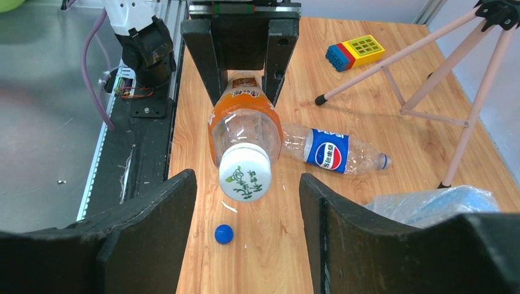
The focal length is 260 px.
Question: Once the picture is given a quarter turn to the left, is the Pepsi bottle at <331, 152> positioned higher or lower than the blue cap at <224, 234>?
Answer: higher

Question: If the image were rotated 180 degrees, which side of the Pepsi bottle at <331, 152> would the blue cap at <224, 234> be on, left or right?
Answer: right

